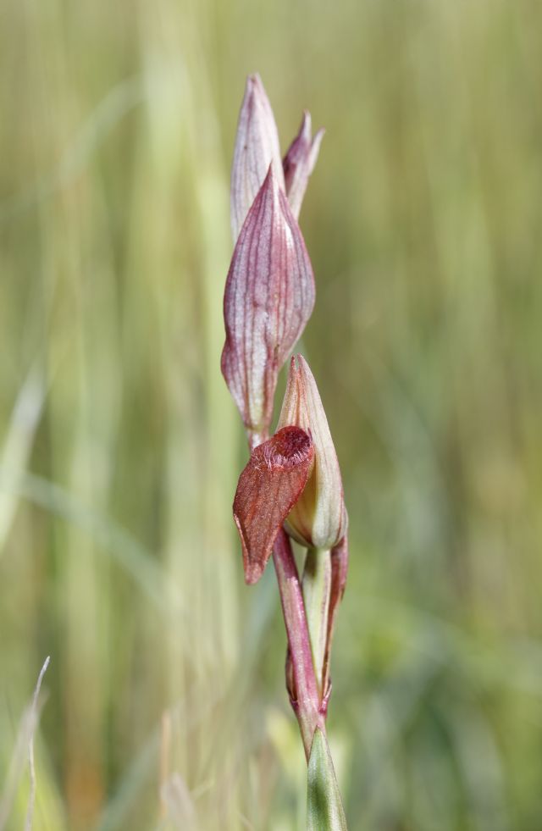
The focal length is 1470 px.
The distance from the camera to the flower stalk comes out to 16.4 centimeters.
